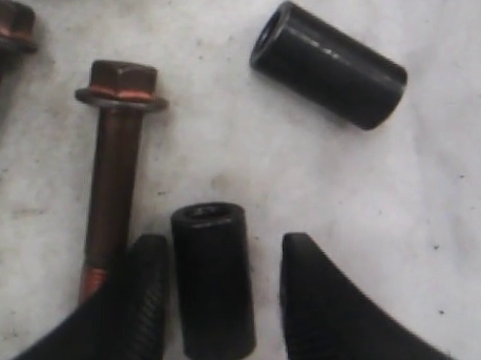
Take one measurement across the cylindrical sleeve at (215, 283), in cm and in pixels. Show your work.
True size ~ 1.7 cm
Opposite edges: (177, 287), (250, 280)
Size in pixels = sqrt((250 - 177)**2 + (287 - 280)**2) = 73 px
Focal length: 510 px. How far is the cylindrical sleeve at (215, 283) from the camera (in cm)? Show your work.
Distance = focal length * true size / size in pixels = 510 * 1.7 / 73 = 11.9 cm
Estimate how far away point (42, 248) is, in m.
0.123
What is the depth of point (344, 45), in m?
0.116
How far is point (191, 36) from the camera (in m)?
0.125
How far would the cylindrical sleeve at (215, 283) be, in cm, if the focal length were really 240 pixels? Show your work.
Distance = focal length * true size / size in pixels = 240 * 1.7 / 73 = 5.6 cm
